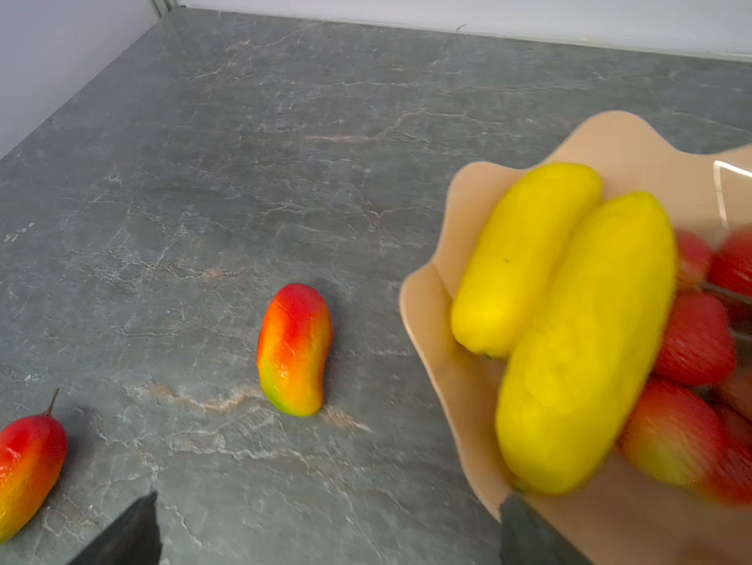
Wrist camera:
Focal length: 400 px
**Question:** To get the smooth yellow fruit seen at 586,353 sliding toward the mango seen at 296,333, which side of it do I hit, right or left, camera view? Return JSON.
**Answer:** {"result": "right"}

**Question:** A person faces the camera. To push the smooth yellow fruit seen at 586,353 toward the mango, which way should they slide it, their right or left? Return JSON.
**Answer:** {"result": "right"}

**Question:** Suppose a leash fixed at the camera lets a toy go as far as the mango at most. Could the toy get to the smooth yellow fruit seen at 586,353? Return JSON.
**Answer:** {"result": "yes"}

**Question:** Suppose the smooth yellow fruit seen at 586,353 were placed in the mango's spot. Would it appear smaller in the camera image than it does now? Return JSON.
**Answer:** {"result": "yes"}

